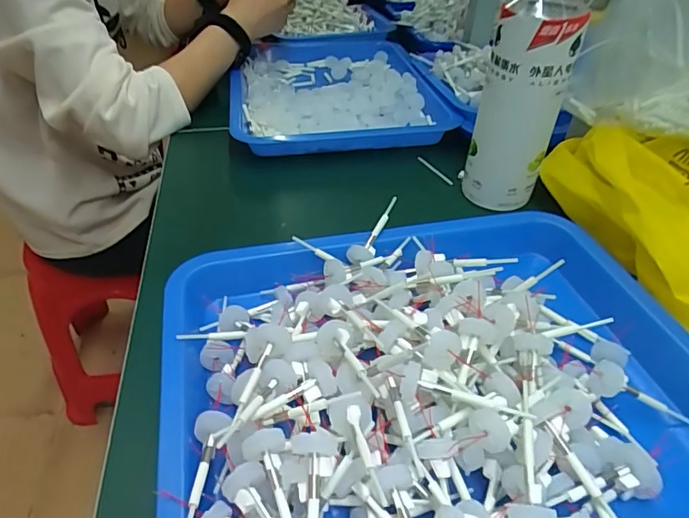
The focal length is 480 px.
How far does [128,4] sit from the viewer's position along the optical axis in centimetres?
83.6

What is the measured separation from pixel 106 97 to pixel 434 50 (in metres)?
0.468

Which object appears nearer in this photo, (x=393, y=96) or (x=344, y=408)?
(x=344, y=408)

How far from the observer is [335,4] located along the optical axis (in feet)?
3.071

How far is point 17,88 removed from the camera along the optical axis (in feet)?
1.982

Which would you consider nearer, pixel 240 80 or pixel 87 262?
pixel 240 80

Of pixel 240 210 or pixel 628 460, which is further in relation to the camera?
pixel 240 210

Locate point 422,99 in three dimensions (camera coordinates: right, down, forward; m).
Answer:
(0.102, -0.212, 0.644)

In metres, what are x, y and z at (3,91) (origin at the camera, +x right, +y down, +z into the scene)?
(-0.439, -0.215, 0.605)

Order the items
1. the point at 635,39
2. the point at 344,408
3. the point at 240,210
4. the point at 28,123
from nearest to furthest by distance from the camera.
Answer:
the point at 344,408, the point at 635,39, the point at 240,210, the point at 28,123

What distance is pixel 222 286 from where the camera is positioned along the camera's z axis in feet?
1.200

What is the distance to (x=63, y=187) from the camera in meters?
0.706

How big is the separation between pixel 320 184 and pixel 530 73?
8.68 inches

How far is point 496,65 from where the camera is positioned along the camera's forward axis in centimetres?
40.4

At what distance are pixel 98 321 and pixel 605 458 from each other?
52.52 inches

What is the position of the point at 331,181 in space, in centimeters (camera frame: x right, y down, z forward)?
(-1.5, -8.4, 52.5)

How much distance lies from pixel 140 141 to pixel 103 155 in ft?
0.741

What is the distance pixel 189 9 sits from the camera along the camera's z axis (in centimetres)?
84.0

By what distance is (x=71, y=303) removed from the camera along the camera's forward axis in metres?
0.881

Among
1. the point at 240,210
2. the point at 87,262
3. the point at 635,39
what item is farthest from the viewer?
the point at 87,262

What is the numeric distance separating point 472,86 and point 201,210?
0.379 meters

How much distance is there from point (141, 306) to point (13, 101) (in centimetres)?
31.5

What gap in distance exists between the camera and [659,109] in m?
0.422
